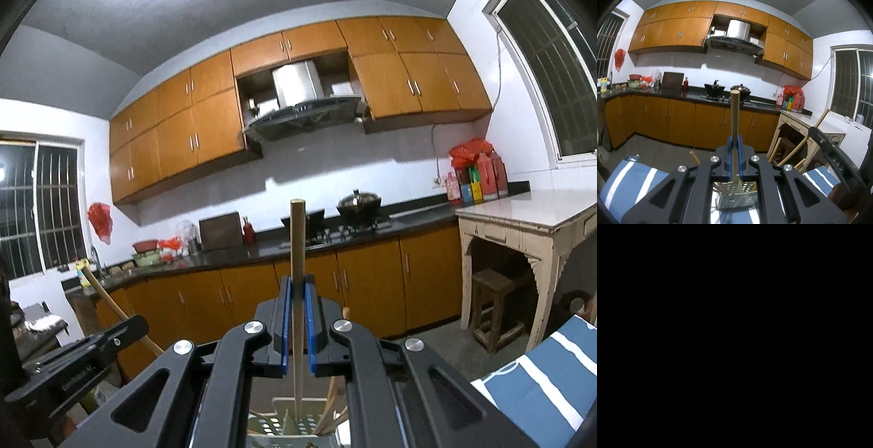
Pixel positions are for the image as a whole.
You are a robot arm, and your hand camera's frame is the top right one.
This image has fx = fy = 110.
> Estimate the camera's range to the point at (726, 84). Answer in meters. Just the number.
1.81
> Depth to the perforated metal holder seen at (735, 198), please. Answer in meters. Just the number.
0.21
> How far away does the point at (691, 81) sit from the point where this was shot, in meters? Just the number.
1.70
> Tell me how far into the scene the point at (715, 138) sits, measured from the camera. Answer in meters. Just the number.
1.44
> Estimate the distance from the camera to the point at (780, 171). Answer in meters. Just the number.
0.07
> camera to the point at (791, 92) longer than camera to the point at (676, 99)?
yep
